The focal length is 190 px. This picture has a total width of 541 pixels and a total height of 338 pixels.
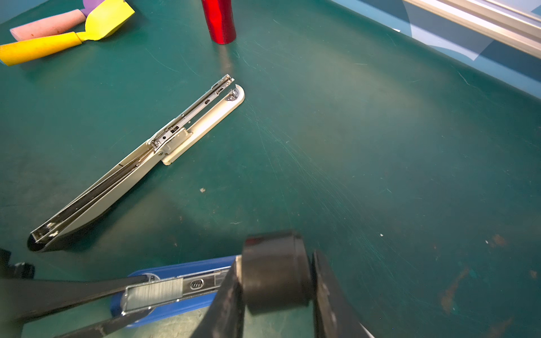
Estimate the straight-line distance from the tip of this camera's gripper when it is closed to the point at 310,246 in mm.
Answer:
143

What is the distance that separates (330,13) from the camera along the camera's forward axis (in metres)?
0.40

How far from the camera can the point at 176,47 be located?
0.34 meters

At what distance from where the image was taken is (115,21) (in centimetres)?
33.0

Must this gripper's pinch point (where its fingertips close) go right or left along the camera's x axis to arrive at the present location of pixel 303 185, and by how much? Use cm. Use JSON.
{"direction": "right", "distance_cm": 4.1}

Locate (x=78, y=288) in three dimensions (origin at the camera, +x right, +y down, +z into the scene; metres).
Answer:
(-0.117, 0.075, 0.114)

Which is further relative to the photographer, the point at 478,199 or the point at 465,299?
the point at 478,199

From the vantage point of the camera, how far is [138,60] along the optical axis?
1.065 feet

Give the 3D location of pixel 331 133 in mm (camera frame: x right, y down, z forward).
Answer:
(88, -30, 282)

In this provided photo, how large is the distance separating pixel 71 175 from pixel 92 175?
2.6cm

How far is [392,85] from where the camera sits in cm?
32.3

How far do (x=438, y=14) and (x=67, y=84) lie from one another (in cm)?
60.3

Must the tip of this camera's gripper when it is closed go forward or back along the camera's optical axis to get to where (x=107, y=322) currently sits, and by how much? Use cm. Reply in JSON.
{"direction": "forward", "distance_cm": 2.0}

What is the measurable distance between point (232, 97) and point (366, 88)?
8.75 inches

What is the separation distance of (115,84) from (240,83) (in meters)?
0.20

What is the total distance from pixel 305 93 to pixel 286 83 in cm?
3.4

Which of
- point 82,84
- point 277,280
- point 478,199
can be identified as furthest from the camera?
point 82,84

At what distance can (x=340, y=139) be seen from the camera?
0.28 metres

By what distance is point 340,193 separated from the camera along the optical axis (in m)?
0.25

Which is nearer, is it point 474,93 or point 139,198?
point 139,198

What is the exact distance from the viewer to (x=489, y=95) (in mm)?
323

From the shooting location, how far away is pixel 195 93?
0.30m

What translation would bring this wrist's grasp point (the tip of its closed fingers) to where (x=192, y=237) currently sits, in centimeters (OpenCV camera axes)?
(-9.2, 3.9, 12.6)

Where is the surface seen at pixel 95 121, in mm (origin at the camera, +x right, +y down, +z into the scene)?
(-257, -45, 274)

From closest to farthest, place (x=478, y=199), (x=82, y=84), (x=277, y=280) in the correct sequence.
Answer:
(x=277, y=280)
(x=478, y=199)
(x=82, y=84)

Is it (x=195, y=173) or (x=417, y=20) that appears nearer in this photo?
(x=195, y=173)

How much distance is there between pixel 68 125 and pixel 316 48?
409mm
